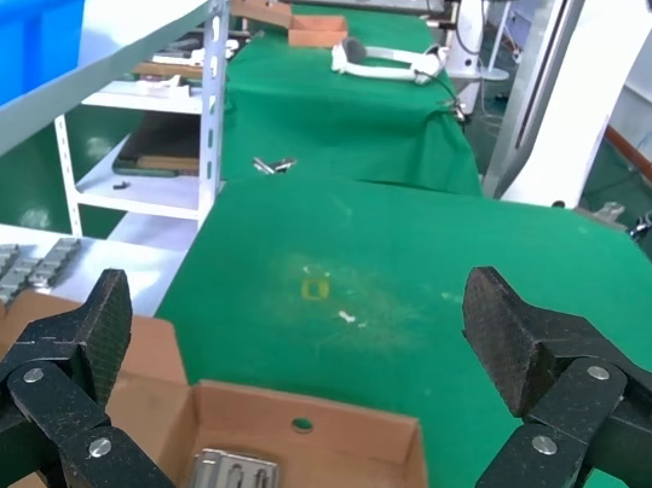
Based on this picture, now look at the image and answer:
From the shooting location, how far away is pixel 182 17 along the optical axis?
47.8 cm

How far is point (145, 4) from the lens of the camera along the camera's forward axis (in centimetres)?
48.4

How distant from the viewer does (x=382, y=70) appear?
129.1 cm

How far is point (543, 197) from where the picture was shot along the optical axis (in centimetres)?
188.6

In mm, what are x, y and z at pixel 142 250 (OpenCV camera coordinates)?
(-292, 10, 806)

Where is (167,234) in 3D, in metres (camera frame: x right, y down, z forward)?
(-0.527, -0.030, 1.697)

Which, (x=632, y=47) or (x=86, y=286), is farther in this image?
(x=632, y=47)

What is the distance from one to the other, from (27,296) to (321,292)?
0.31 metres

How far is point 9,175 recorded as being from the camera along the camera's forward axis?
212.2cm

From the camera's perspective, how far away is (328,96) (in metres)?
1.21

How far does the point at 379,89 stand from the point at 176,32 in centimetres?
83.6

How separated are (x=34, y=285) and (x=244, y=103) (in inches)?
27.09

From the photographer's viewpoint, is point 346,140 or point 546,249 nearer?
point 546,249

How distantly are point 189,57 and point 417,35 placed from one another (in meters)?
0.75

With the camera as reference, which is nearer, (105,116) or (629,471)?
(629,471)

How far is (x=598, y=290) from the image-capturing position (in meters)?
0.68

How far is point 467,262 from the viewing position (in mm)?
689

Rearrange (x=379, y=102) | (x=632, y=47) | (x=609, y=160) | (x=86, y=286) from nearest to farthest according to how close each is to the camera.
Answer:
(x=86, y=286) < (x=379, y=102) < (x=632, y=47) < (x=609, y=160)

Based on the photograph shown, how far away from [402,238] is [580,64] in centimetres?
124.6

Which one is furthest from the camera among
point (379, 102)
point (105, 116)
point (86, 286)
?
point (105, 116)

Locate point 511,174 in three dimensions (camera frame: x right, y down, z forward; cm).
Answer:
(61.1, -23.3, 185.4)

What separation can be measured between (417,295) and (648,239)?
2252 millimetres

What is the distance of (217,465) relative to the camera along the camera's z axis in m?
0.39
